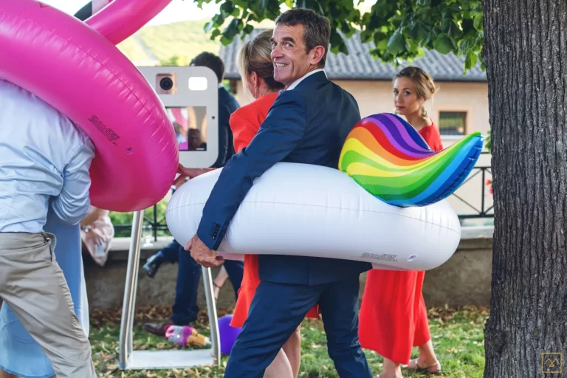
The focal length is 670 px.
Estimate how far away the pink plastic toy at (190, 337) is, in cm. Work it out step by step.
Endpoints: (165, 336), (209, 338)
Real size ≈ 28.0 cm
Size in the image = sqrt((209 - 165)^2 + (338 - 336)^2) = 44 px
Distance from the camera = focal length * real size / size in the image = 670 * 28.0 / 44 = 426.4 cm
